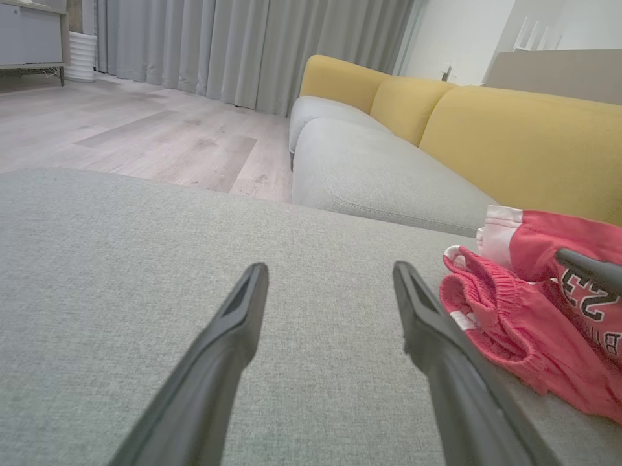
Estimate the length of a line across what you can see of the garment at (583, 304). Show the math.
Actual size: about 12.7 cm
Edge pixels: (549, 390), (615, 226)
Apparent size = sqrt((615 - 549)^2 + (390 - 226)^2) = 177 px
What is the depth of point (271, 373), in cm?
19.0
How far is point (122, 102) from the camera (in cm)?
222.1
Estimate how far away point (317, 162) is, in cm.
87.8
